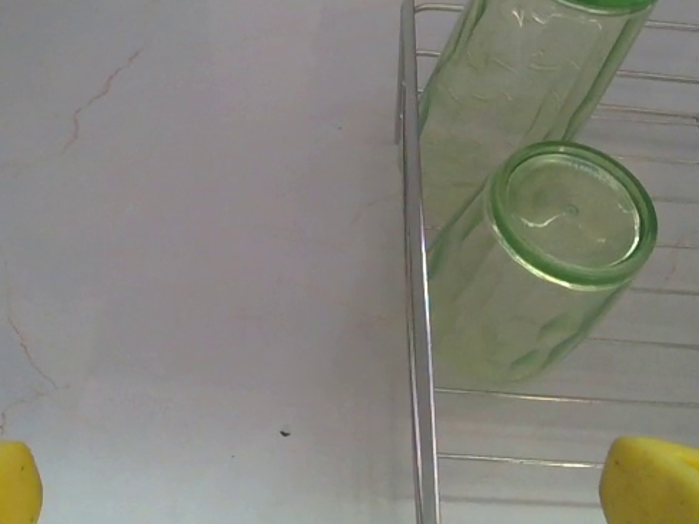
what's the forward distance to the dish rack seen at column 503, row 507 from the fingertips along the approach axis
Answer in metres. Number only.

0.117

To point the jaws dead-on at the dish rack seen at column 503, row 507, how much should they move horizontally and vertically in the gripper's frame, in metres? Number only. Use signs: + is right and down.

[+0.088, +0.145]

